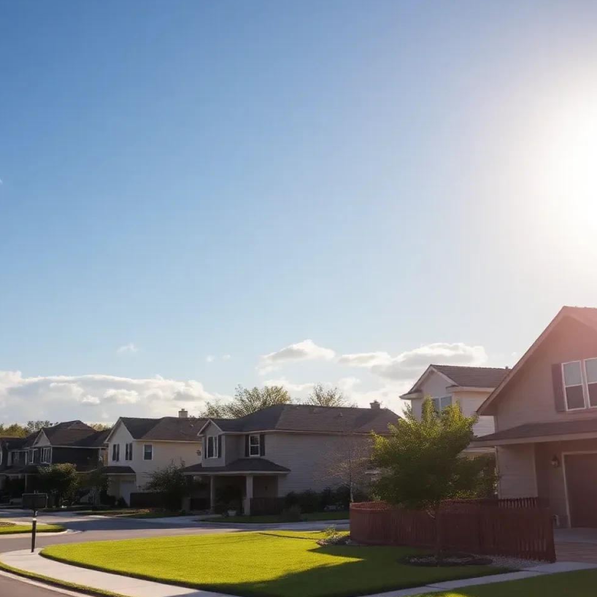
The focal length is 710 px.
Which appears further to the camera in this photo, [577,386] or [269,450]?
[269,450]

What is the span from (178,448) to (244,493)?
46.7ft

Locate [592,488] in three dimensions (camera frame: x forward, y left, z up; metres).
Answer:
(23.33, -9.65, -6.23)

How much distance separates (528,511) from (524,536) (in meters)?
0.61

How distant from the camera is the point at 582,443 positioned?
77.7 ft

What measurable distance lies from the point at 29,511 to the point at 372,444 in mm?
27495

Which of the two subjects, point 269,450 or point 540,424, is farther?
point 269,450

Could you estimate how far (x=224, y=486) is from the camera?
49386mm

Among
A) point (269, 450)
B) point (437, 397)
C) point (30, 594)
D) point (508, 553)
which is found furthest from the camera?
point (269, 450)

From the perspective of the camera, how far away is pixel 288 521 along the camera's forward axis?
126 ft

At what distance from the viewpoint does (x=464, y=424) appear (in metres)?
18.6

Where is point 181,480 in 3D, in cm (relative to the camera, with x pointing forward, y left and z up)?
(5028, 821, -1281)

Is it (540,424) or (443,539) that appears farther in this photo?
(540,424)

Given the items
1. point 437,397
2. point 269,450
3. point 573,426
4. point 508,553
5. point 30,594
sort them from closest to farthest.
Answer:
1. point 30,594
2. point 508,553
3. point 573,426
4. point 437,397
5. point 269,450

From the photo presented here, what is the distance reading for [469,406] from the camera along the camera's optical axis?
124ft

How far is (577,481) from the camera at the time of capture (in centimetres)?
2374

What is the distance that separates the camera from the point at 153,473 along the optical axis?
56.3 m

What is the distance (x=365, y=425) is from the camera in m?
51.6

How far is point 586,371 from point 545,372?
1.80m

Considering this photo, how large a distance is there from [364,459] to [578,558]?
2291 centimetres

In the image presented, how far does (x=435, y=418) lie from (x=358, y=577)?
18.2 feet

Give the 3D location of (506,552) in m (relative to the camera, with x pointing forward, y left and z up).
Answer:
(17.71, -5.18, -6.33)

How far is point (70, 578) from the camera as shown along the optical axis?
16.3 m
